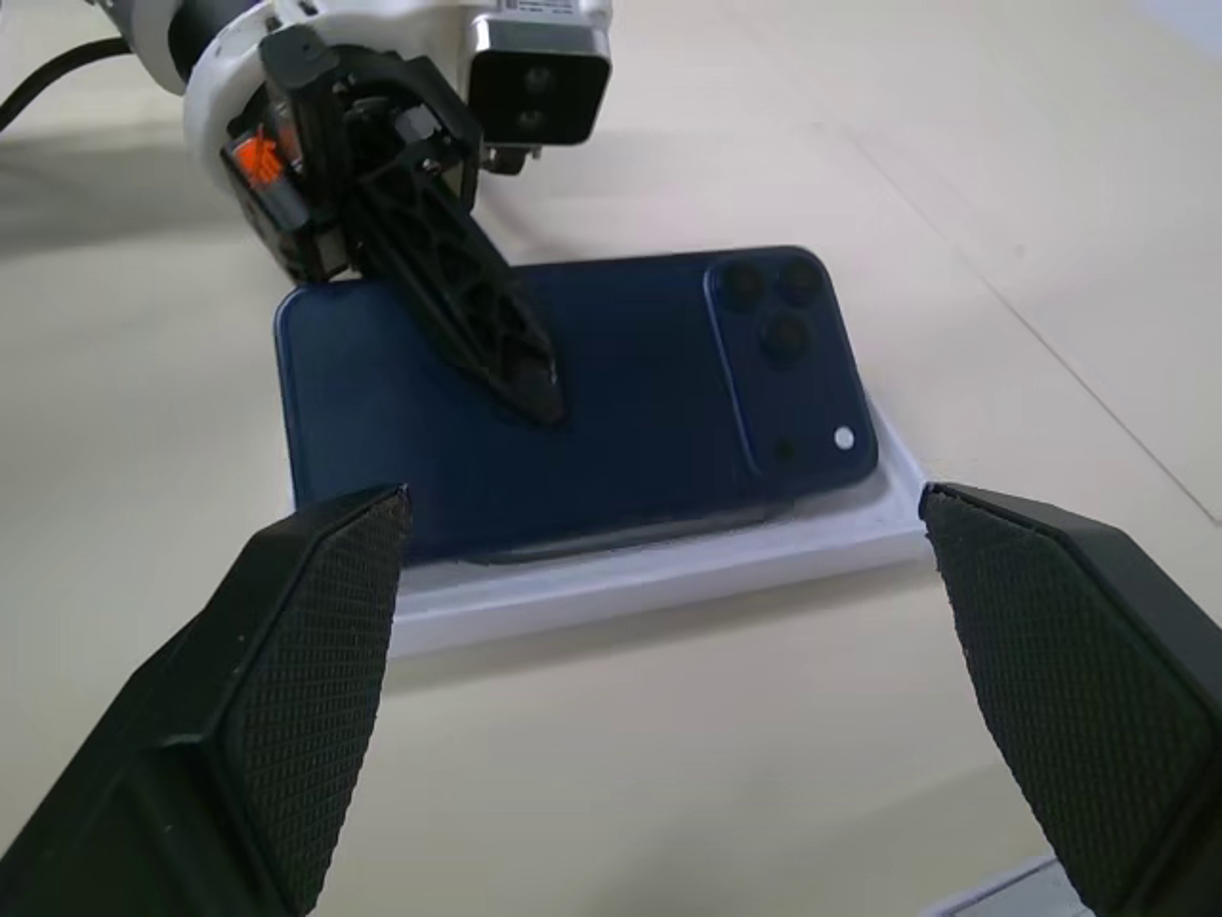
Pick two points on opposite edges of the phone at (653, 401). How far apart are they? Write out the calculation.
True size ~ 16.2 cm
Edge pixels: (287, 432), (860, 385)
Size in pixels = sqrt((860 - 287)**2 + (432 - 385)**2) = 575 px
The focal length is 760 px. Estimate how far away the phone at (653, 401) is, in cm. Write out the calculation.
Distance = focal length * true size / size in pixels = 760 * 16.2 / 575 = 21.4 cm
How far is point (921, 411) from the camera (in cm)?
26.2
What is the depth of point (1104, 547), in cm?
7.3
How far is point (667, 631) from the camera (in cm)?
19.9
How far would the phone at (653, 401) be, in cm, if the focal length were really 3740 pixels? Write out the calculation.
Distance = focal length * true size / size in pixels = 3740 * 16.2 / 575 = 105.4 cm
